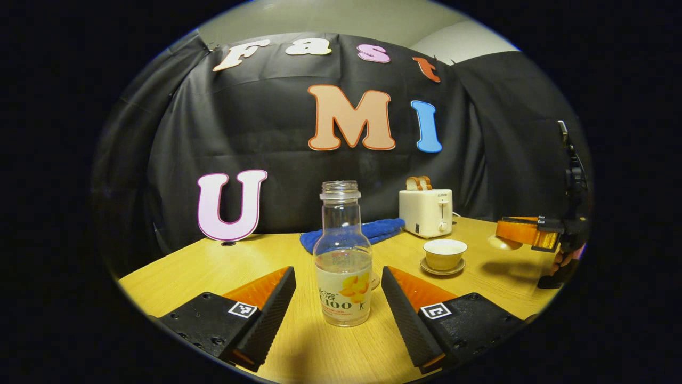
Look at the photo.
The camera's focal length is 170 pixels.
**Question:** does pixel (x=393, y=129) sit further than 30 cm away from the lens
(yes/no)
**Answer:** Yes

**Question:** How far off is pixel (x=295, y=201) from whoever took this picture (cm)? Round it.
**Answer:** 58 cm

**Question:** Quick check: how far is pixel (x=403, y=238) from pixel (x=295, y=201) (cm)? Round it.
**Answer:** 39 cm

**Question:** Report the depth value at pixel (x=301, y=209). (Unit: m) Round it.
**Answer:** 0.59 m

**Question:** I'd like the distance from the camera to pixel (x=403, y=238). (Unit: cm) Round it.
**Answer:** 50 cm

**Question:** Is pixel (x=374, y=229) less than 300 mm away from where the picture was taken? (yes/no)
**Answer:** No

